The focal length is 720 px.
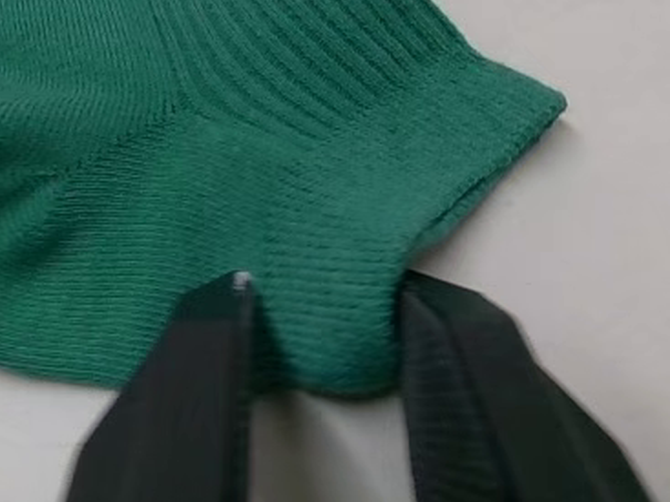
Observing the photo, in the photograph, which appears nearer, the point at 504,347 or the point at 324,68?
the point at 504,347

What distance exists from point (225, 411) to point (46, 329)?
0.047 m

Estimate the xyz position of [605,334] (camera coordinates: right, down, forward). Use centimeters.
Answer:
(3.8, 1.2, 10.6)

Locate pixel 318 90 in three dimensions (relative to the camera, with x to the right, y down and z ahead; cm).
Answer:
(-0.3, -2.6, 11.5)

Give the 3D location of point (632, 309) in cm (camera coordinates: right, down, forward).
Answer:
(4.2, 0.8, 10.7)

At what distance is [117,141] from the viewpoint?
0.113 meters

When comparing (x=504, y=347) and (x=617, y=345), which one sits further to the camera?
(x=617, y=345)

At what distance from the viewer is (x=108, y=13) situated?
127 mm

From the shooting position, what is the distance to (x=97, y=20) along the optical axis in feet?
0.414

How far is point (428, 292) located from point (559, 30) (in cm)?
6.6

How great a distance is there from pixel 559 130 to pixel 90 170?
0.250 ft

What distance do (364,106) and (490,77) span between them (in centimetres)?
2.0

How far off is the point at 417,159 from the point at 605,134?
0.111ft

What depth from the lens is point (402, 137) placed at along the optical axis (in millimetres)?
111

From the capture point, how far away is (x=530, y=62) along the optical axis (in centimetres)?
12.6

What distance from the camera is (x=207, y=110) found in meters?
0.115

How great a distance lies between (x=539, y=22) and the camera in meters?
0.129

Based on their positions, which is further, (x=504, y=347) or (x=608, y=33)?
(x=608, y=33)

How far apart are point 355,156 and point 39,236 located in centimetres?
5.0

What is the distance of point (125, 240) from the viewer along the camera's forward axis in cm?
10.6

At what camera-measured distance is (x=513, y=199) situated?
115 mm
